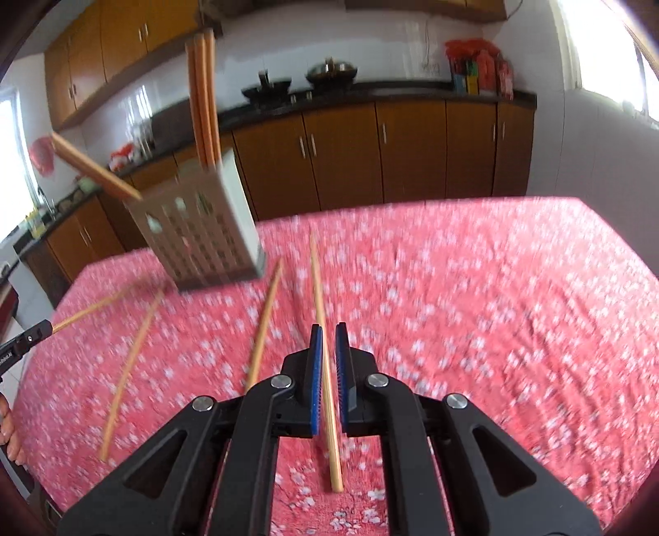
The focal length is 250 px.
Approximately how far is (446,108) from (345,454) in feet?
5.01

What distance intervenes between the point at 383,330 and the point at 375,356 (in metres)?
0.03

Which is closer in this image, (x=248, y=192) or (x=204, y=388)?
(x=204, y=388)

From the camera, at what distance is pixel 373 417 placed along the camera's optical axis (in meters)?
0.07

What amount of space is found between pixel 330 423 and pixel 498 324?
0.17m

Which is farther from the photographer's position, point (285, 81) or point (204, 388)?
point (285, 81)

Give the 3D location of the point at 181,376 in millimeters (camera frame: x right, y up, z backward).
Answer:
(-143, -104, -200)

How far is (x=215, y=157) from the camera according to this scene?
0.643 feet

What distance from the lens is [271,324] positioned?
24.0 cm

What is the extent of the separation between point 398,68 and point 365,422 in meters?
2.03

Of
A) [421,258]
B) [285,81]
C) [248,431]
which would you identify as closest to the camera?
[248,431]

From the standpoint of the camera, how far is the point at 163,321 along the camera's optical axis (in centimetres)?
26.1

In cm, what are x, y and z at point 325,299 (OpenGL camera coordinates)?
(-0.3, -3.2, -25.5)

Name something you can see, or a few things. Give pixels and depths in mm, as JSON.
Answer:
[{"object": "cloth", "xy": [152, 373], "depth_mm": 203}, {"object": "chopstick", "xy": [319, 289], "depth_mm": 267}, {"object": "table", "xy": [494, 309], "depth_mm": 207}]

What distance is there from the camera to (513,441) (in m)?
0.04

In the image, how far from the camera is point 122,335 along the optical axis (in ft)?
0.81

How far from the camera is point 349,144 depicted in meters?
1.23

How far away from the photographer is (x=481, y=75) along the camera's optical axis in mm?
1097
